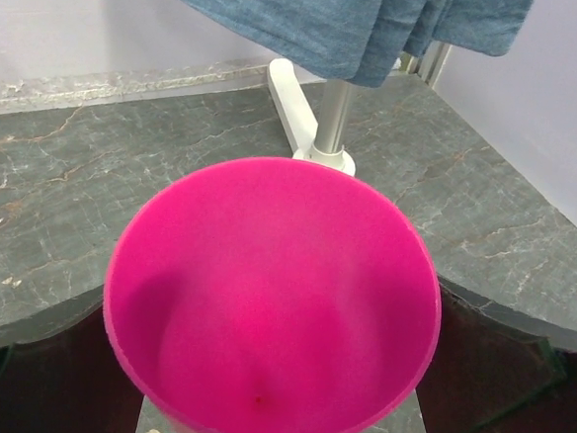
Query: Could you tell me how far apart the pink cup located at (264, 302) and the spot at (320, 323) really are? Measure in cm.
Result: about 2.2 centimetres
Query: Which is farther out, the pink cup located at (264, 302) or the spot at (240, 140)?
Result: the spot at (240, 140)
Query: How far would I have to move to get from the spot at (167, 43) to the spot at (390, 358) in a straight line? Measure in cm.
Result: about 39.2 centimetres
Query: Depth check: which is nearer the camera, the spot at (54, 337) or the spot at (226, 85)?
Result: the spot at (54, 337)
